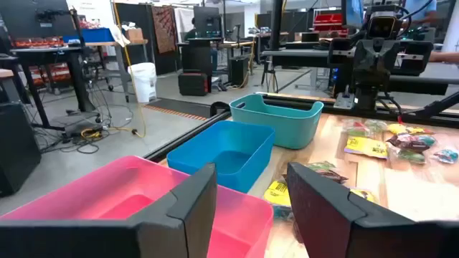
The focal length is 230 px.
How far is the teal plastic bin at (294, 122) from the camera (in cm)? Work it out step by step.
Physical size ≈ 18.7 cm
Edges: (232, 116), (316, 126)
Apparent size = sqrt((316 - 232)^2 + (126 - 116)^2) = 85 px
Distance = focal length * physical size / apparent size = 230 * 18.7 / 85 = 50.6 cm
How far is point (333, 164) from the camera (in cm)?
44.2
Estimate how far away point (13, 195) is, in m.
1.749
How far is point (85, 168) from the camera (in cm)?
209.0
